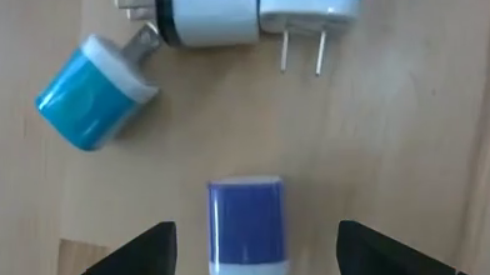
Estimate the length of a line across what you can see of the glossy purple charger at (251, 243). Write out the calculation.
True span ~ 2.6 cm
Edge pixels: (208, 244), (285, 243)
Span in the image = sqrt((285 - 208)**2 + (244 - 243)**2) = 77 px
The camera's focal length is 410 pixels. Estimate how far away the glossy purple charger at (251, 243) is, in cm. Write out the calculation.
Distance = focal length * true span / span in the image = 410 * 2.6 / 77 = 13.8 cm
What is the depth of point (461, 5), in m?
0.15
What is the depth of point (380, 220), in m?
0.16
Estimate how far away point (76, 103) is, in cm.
13.8
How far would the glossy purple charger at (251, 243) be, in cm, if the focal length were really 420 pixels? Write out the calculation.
Distance = focal length * true span / span in the image = 420 * 2.6 / 77 = 14.2 cm
